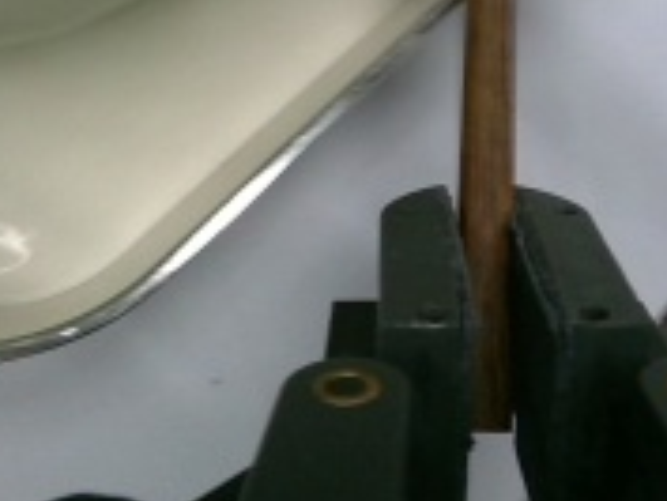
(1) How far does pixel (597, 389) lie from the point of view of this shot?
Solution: ~7.6 cm.
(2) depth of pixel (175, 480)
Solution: ~11.1 cm.
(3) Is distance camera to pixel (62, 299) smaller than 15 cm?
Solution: Yes.
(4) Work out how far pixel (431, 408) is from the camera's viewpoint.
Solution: ~7.8 cm.
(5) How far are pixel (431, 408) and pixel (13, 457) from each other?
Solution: ~5.9 cm.
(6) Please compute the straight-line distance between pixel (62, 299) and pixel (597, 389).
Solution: ~6.8 cm.
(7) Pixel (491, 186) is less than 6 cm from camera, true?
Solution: No.
